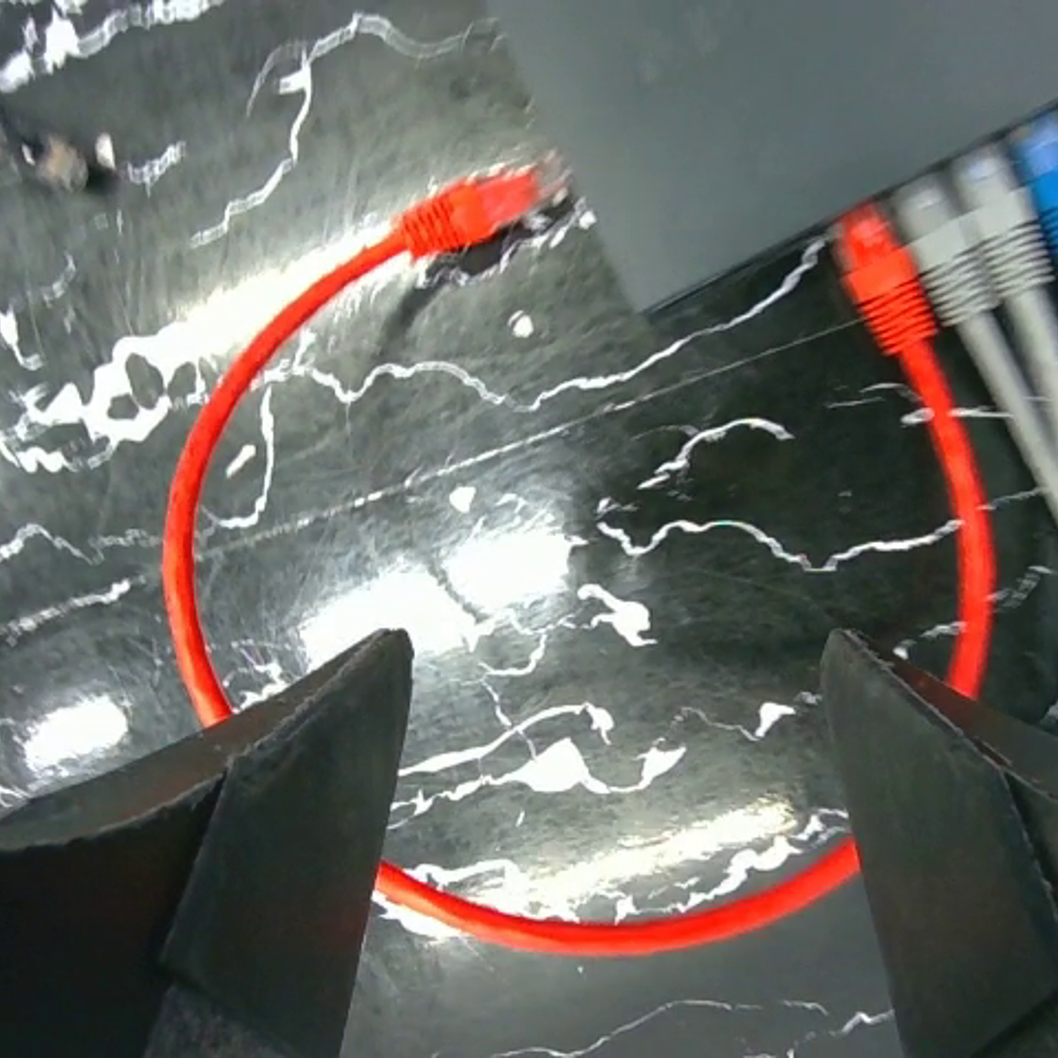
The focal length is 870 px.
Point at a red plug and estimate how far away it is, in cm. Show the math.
Pixel: (477, 208)
Edges: (466, 178), (497, 232)
Span in pixels = √((497 − 466)² + (232 − 178)²) = 62 px
Physical span ≈ 1.4 cm
Distance = focal length × physical span ÷ span in pixels = 870 × 1.4 ÷ 62 = 19.6 cm
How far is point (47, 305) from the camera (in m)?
0.243
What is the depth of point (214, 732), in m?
0.099
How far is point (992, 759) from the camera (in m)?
0.088
